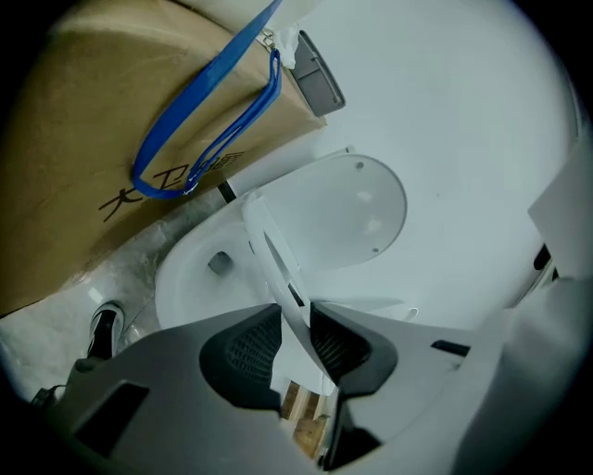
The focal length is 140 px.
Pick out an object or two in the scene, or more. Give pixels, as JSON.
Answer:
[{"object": "bowl", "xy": [195, 270]}]

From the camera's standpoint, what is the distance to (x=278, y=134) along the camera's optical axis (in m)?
0.341

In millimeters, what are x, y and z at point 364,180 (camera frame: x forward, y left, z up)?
(332, -178, 144)

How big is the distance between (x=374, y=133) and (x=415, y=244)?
57.5cm

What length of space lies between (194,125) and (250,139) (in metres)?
0.200

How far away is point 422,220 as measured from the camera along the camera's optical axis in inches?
20.85

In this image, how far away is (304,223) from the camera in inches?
17.28

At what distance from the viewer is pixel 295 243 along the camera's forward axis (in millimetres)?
493

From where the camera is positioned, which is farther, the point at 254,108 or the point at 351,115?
the point at 351,115

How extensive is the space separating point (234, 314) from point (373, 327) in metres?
0.085

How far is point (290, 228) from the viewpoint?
0.462 m

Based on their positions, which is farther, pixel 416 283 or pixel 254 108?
pixel 416 283

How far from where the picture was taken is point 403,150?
41.4cm

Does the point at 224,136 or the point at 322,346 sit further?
the point at 224,136

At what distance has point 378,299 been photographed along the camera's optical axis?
924mm

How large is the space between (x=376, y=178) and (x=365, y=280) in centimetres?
73.9

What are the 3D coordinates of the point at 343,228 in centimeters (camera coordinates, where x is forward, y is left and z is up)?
(42.0, -14.5, 2.2)

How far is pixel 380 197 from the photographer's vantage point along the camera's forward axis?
0.345 metres
